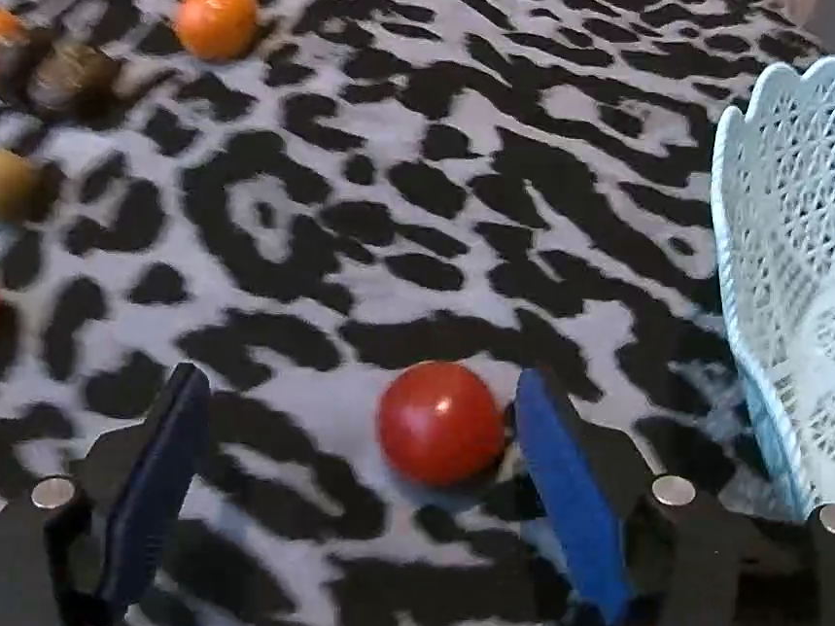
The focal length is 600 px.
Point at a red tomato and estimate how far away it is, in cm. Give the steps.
Location: (437, 418)
Edge pixels: (384, 454), (491, 394)
Apparent span = sqrt((491 - 384)^2 + (454 - 394)^2) = 123 px
Actual span ≈ 2.8 cm
Depth = focal length * actual span / apparent span = 600 * 2.8 / 123 = 13.7 cm
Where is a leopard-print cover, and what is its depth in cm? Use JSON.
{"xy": [459, 142], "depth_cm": 21.5}
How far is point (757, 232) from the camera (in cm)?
14.6
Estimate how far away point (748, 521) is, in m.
0.066
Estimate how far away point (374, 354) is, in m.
0.160
